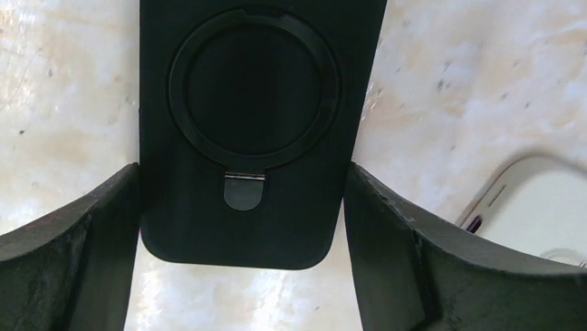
Quick one: is the phone near (551, 210) leftward of the tool tip? True or false?
false
how far away is the phone near (551, 210) from the camera in this shot
15.1 cm
